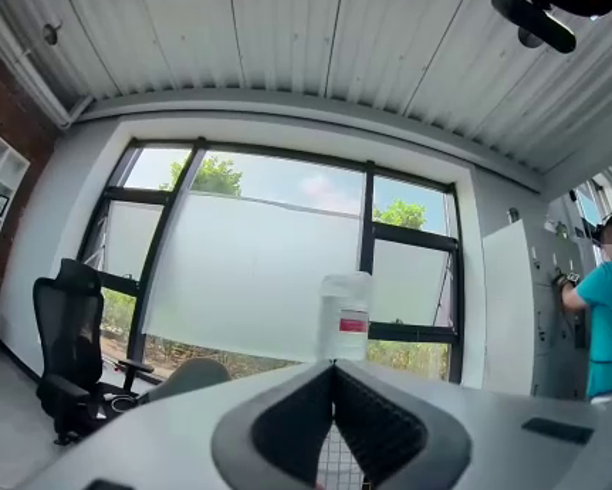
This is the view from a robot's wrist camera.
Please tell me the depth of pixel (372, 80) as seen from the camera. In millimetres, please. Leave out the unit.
1443
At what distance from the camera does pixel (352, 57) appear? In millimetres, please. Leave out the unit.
1304
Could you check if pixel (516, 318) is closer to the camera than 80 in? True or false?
true
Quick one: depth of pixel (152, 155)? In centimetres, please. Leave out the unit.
200.4
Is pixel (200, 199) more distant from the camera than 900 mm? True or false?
true
